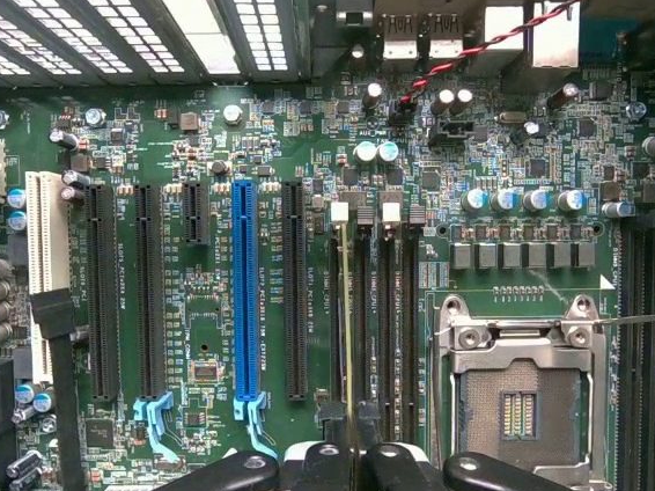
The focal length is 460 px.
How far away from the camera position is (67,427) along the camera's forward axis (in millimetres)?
188

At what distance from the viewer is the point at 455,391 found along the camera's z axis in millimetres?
192

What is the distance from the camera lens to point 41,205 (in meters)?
0.179

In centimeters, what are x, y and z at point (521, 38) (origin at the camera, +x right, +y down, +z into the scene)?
(7.0, -7.5, 16.7)

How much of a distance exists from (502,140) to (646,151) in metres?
0.061

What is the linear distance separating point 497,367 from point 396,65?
13.0 cm

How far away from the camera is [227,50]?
0.539 feet

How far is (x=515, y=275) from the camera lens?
0.639ft

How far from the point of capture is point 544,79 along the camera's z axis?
0.585 ft

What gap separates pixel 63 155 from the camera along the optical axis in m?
0.192

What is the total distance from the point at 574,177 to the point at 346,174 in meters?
0.097

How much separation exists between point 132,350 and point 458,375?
5.53 inches

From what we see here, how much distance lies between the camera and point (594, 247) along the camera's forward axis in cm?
19.1

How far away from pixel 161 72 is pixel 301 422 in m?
0.155

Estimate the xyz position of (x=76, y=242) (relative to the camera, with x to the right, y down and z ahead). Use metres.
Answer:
(-0.107, -0.001, 0.192)

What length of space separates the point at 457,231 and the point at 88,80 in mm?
165

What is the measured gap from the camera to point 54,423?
0.192 m

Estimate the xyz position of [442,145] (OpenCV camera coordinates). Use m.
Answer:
(0.049, -0.042, 0.194)
